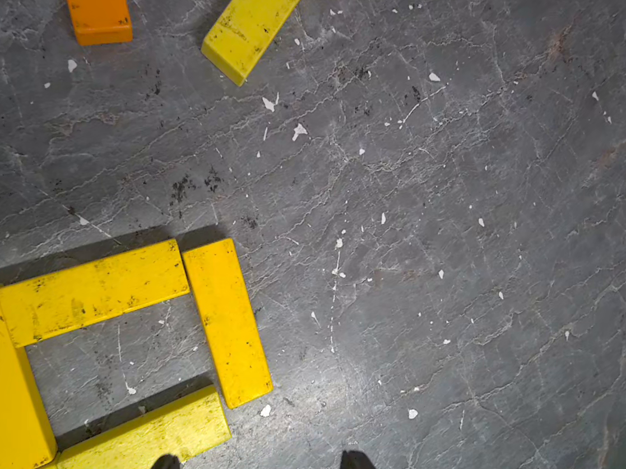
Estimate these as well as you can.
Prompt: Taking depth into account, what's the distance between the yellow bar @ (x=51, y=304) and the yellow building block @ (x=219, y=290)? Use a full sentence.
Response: In the real scene, the yellow bar @ (x=51, y=304) and the yellow building block @ (x=219, y=290) are separated by 8.6 centimeters, point to point.

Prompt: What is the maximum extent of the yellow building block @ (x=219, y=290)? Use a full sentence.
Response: At its longest, the yellow building block @ (x=219, y=290) measures roughly 8.8 centimeters.

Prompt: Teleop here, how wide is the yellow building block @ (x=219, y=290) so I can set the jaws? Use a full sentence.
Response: The real-world width of the yellow building block @ (x=219, y=290) is close to 2.9 centimeters.

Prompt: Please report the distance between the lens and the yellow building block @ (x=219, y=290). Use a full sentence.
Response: Measured from the camera, the yellow building block @ (x=219, y=290) is 21.3 centimeters away.

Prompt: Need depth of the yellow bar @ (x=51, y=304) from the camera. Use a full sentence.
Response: The estimated depth of the yellow bar @ (x=51, y=304) from the camera is 19.0 centimeters.

